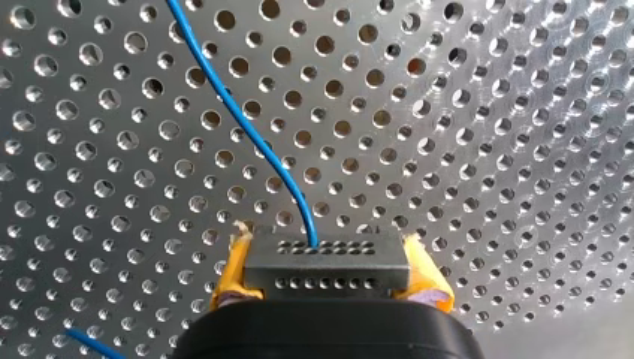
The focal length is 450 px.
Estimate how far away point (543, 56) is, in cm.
21.8
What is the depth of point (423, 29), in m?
0.207
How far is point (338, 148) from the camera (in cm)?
22.5
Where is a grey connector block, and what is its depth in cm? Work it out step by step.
Position in the image: (358, 265)
Edge pixels: (245, 263), (407, 263)
Apparent size = 407 - 245 = 162 px
True size ≈ 4.0 cm
Depth = focal length * true size / apparent size = 450 * 4.0 / 162 = 11.1 cm
